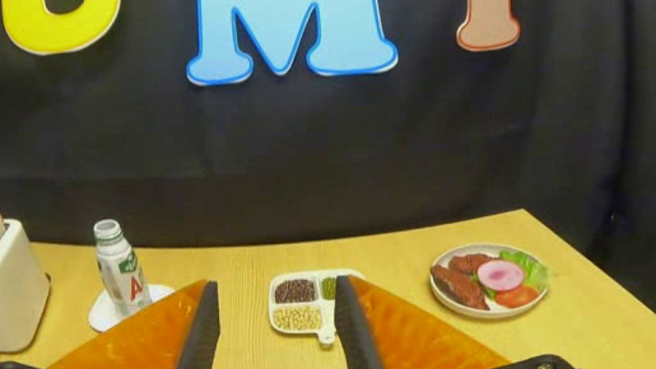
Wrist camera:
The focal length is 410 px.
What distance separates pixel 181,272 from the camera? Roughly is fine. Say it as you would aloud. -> fifty-three centimetres
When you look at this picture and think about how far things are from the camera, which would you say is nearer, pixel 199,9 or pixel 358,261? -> pixel 199,9
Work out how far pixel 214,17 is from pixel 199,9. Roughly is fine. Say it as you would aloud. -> two centimetres
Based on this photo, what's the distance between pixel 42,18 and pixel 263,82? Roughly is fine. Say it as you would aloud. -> thirty-three centimetres
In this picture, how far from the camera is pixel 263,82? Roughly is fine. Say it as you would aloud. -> fifty centimetres
